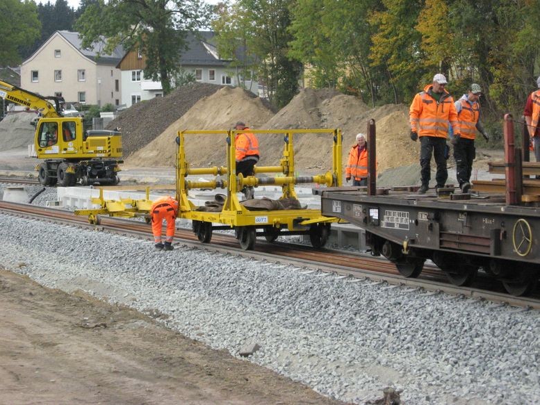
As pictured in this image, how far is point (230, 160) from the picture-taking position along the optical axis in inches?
536

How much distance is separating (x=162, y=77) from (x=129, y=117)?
18.7ft

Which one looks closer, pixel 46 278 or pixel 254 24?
pixel 46 278

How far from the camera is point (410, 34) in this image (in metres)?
36.4

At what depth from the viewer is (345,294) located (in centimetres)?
1005

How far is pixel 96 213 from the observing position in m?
17.6

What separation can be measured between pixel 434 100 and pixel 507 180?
3.18m

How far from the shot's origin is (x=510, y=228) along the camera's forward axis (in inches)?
330

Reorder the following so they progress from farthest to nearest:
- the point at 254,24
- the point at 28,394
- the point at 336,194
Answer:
1. the point at 254,24
2. the point at 336,194
3. the point at 28,394

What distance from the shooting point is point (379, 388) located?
7.56 metres

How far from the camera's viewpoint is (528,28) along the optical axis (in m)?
29.0

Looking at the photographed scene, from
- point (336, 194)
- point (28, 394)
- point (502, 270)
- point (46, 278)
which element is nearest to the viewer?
point (28, 394)

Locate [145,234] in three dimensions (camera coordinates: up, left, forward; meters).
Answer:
(-0.61, 2.36, 16.28)

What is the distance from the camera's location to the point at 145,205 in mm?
16202

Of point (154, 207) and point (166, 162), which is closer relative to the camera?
point (154, 207)

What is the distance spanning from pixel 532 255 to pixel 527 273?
1.04 meters

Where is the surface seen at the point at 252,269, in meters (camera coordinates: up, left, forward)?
(-0.94, 0.24, 12.05)

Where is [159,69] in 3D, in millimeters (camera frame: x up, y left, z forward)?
(9101, 7537, 58497)

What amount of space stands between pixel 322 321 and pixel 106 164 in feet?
75.5

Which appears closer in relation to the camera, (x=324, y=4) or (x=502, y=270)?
(x=502, y=270)

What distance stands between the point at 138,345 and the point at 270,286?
2311 millimetres

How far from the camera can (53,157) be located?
3129cm

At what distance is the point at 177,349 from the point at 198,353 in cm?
27
